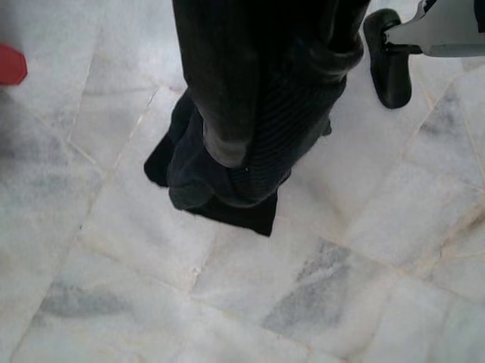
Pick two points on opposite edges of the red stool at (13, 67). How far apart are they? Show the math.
Real span ≈ 6.1 cm
Edges: (13, 49), (13, 84)
Span in the image = 84 - 49 = 35 px
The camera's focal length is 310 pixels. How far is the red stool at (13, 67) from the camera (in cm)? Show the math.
Depth = focal length × real span / span in the image = 310 × 6.1 / 35 = 54.0 cm
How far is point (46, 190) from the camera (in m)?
0.616
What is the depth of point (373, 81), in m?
0.603
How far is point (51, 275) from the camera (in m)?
0.645
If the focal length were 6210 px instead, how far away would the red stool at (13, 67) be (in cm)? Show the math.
Depth = focal length × real span / span in the image = 6210 × 6.1 / 35 = 1082.3 cm
